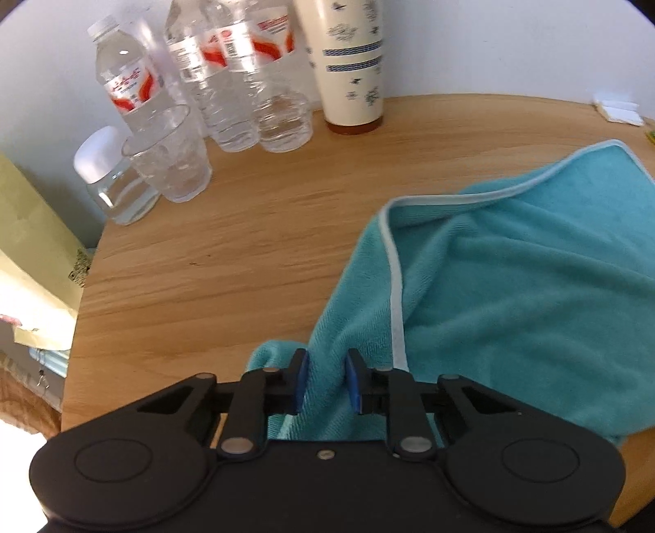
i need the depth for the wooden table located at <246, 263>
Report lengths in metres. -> 0.292 m
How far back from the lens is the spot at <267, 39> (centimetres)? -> 21.6 cm
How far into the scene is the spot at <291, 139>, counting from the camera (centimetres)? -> 31.9 cm
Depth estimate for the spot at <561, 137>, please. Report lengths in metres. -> 0.312 m
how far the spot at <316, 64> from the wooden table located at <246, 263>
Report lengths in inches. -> 8.3 in
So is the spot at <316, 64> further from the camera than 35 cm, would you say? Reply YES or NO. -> NO
